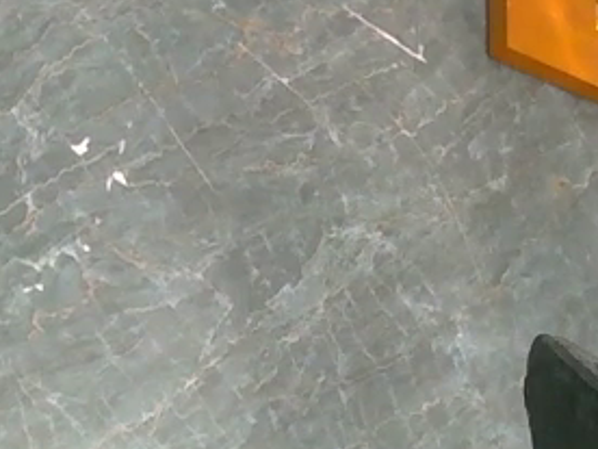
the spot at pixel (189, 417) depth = 468mm
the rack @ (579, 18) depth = 694mm
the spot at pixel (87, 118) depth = 475mm
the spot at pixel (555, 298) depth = 638mm
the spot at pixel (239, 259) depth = 506mm
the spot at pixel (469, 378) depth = 578mm
